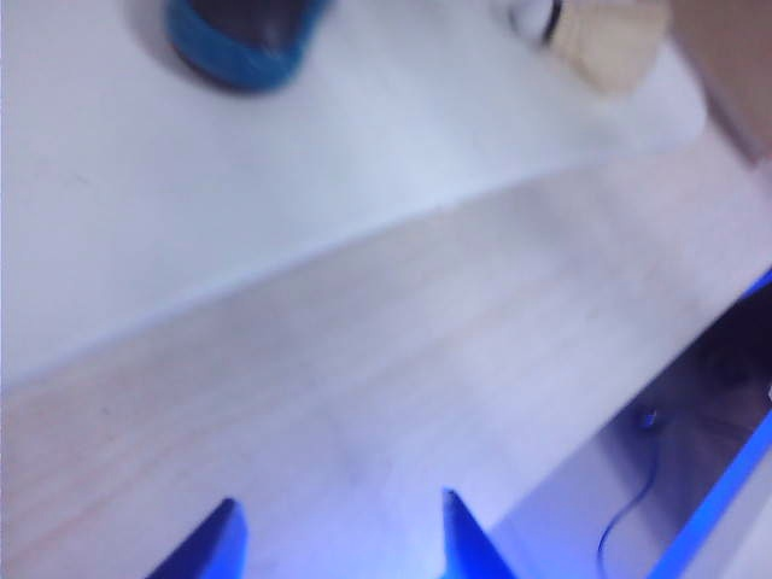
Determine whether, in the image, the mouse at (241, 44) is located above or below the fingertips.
The mouse at (241, 44) appears above the fingertips in the image.
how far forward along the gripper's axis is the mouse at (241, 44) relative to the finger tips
The mouse at (241, 44): 16.3 centimetres.
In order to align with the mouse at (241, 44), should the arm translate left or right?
Left, no doubt.
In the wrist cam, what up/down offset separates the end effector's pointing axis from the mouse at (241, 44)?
It's 6.0 centimetres up.
